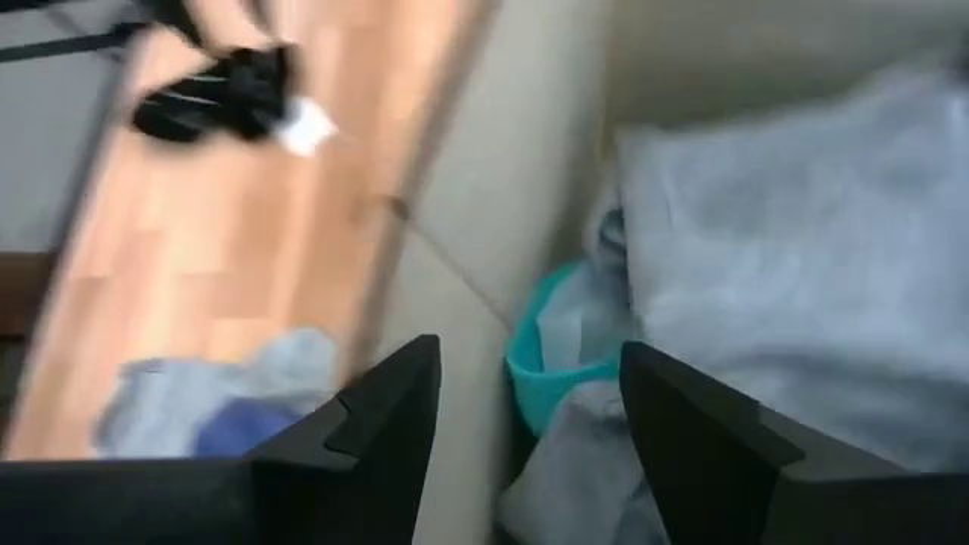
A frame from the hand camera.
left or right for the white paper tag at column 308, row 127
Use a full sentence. Horizontally, the white paper tag at column 308, row 127 is offset from the gripper to the left.
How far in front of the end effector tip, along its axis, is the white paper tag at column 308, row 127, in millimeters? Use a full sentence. The gripper's remaining advance to be level with the white paper tag at column 308, row 127 is 298 mm.
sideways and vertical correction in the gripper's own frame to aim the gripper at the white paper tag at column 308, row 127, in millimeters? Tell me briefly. Go 149 mm left and 29 mm up.
